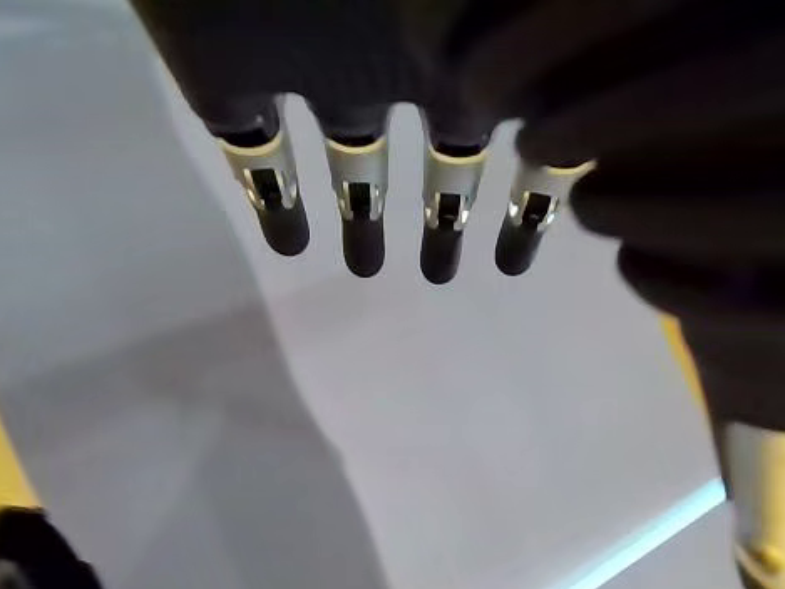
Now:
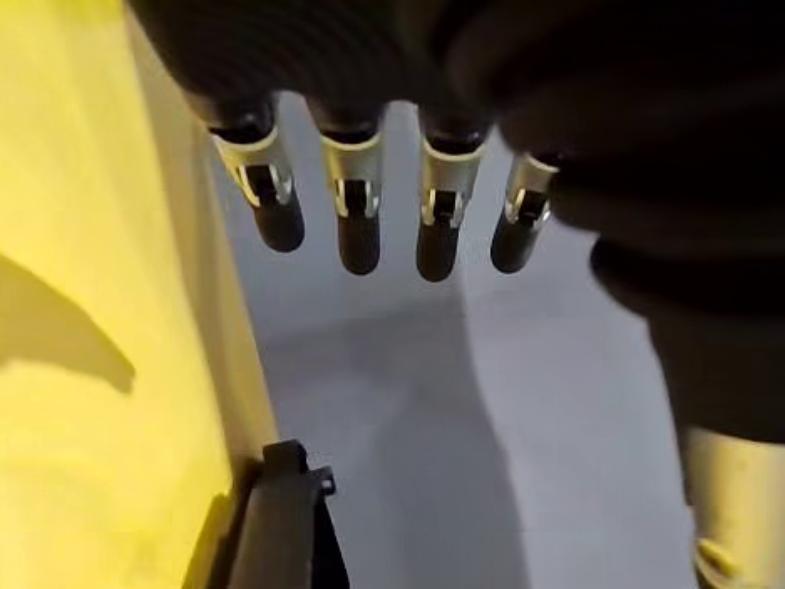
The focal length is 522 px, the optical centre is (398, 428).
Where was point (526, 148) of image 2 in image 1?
on the gripper
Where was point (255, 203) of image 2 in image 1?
on the gripper
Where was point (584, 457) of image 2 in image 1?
[421, 442]
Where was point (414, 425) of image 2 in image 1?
[235, 444]
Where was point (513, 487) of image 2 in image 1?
[356, 489]
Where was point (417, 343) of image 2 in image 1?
[221, 353]
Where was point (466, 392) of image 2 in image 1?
[286, 397]
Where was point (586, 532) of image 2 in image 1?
[438, 518]
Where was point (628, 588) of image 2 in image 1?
[488, 564]
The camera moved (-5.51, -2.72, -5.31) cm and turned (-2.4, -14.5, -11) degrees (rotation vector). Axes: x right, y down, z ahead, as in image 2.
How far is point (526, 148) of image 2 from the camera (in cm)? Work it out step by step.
In image 1: it moves with the camera, so can't triangulate
Estimated depth ≈ 6.8 cm
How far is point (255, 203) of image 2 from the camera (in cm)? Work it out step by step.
In image 1: it moves with the camera, so can't triangulate
Estimated depth ≈ 14.9 cm
